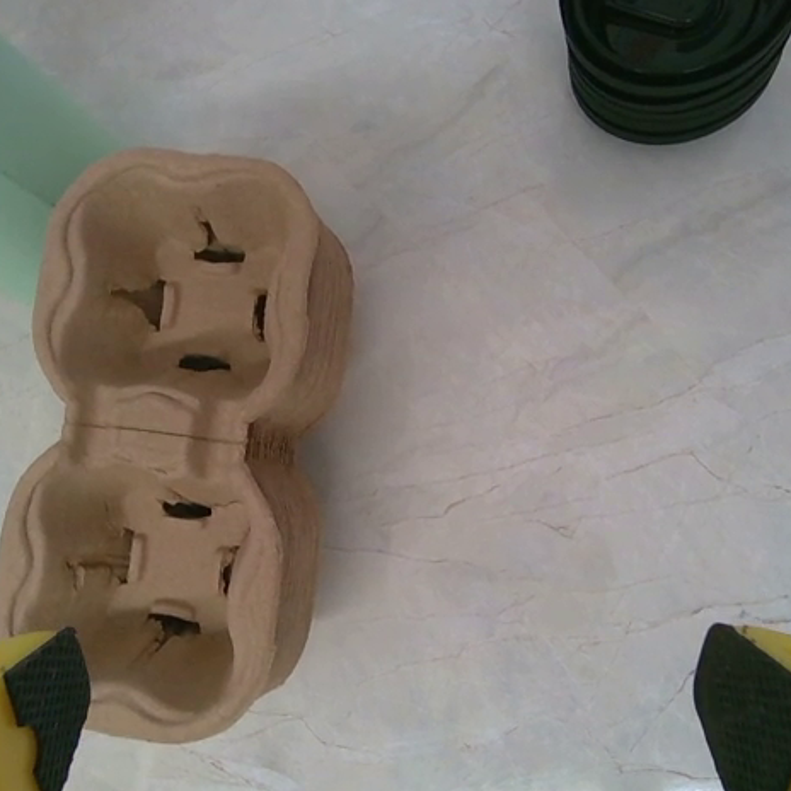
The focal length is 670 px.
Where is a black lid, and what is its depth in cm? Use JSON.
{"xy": [662, 69], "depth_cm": 27.4}
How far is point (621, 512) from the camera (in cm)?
29.9
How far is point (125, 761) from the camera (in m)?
0.332
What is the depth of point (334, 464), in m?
0.331
